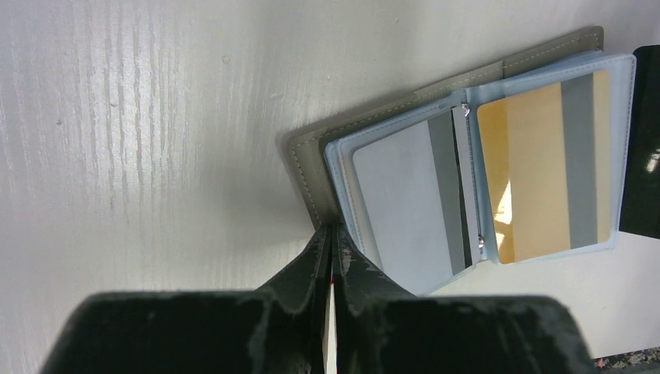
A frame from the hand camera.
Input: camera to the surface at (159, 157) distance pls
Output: 12.2cm
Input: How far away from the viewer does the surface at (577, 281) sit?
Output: 22.4cm
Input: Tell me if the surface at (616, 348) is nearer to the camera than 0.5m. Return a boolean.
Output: true
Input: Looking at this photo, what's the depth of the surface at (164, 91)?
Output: 11.5cm
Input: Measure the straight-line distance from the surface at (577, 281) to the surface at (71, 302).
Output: 28.3cm
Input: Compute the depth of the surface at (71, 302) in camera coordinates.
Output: 13.0cm
